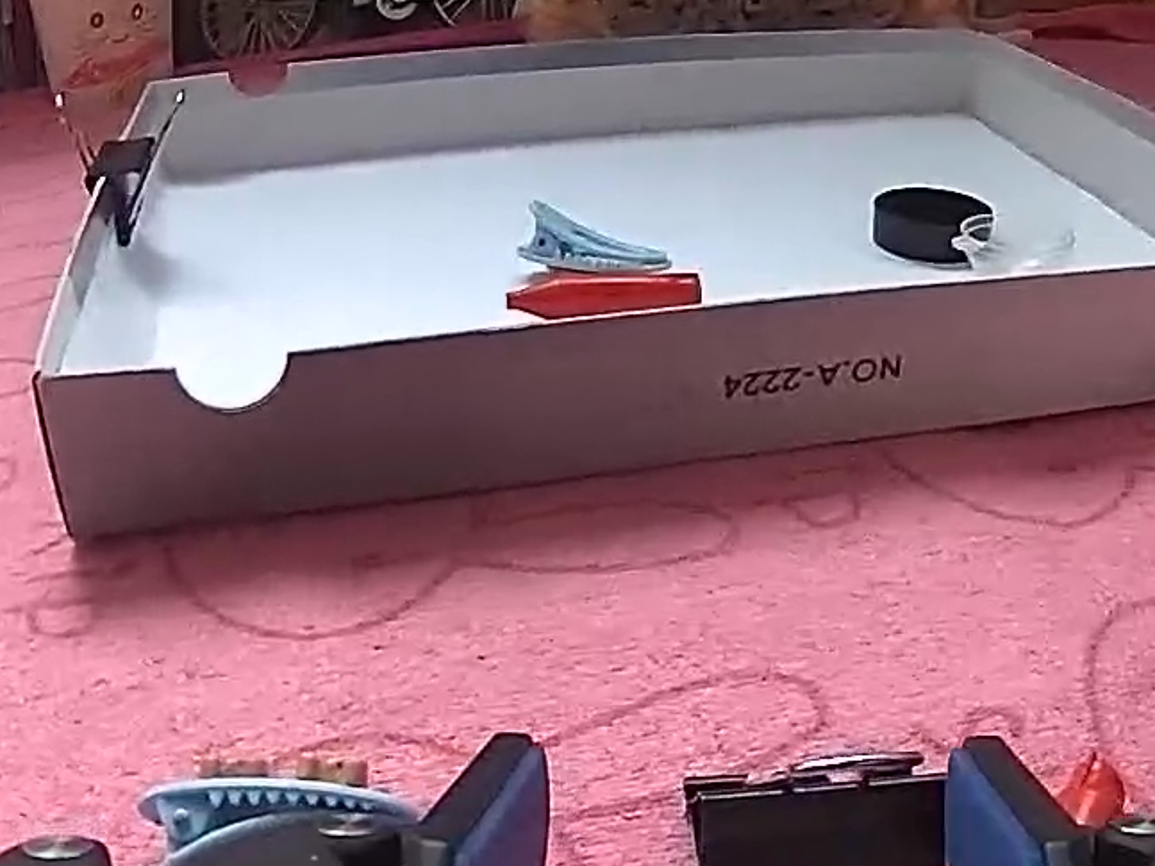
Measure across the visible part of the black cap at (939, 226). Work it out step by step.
Actual size ~ 3.4 cm
Edges: (871, 220), (992, 232)
Size in pixels = sqrt((992 - 871)**2 + (232 - 220)**2) = 122 px
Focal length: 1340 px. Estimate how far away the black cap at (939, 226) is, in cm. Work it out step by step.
Depth = focal length * actual size / size in pixels = 1340 * 3.4 / 122 = 37.3 cm
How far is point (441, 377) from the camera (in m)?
0.238
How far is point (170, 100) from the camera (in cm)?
40.2
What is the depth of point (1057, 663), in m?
0.220
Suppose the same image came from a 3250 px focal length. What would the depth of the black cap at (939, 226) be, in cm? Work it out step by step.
Depth = focal length * actual size / size in pixels = 3250 * 3.4 / 122 = 90.6 cm
